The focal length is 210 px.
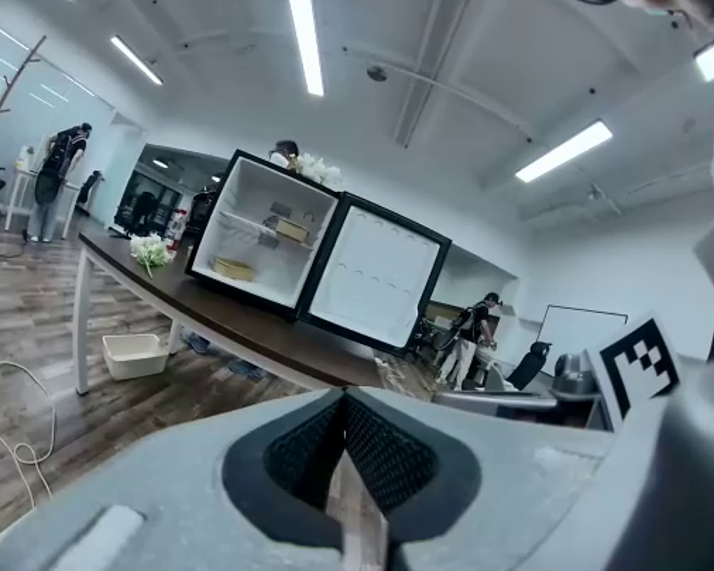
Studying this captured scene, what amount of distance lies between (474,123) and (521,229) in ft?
7.111

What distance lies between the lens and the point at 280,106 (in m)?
2.815

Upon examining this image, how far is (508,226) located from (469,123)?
1.974m

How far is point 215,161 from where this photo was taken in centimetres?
313.4

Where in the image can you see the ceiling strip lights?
(306, 47)

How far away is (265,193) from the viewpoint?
82.9 centimetres

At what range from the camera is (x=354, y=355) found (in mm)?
657

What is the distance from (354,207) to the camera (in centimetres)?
69.4

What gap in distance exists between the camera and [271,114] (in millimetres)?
2845

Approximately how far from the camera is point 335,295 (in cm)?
70.9

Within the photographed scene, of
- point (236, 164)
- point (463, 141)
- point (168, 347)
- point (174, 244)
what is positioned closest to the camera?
point (236, 164)

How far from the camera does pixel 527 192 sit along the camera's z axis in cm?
291.4

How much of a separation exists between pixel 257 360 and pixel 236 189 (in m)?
0.628

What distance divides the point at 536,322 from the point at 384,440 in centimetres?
445.1

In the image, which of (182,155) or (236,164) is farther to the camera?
(182,155)

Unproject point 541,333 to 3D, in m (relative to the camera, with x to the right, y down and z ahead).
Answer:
(3.239, 0.847, 3.071)

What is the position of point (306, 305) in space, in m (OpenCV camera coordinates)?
(-0.166, 0.066, 0.692)

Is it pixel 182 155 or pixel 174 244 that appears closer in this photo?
pixel 174 244
